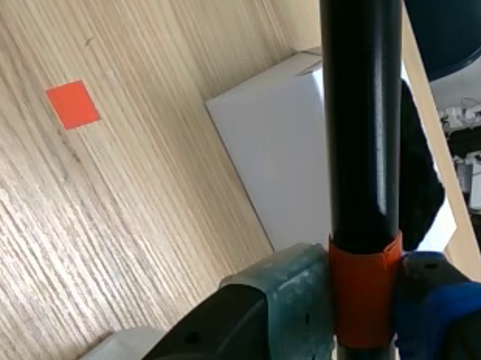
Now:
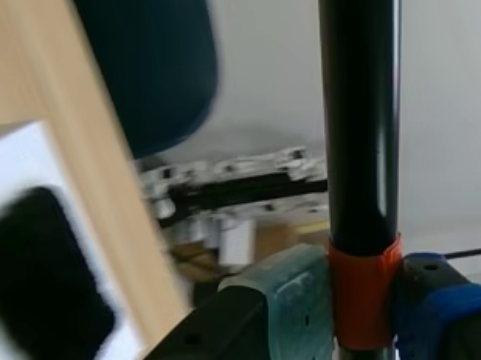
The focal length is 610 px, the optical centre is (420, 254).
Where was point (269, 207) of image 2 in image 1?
out of view
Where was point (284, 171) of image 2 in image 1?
out of view
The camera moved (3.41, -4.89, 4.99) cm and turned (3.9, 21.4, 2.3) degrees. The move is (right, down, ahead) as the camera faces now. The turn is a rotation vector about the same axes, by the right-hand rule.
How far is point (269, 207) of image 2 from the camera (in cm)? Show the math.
In image 1: out of view, so can't triangulate
Estimated depth ≈ 203.6 cm
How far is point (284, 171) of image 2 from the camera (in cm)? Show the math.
In image 1: out of view, so can't triangulate
Estimated depth ≈ 185.2 cm
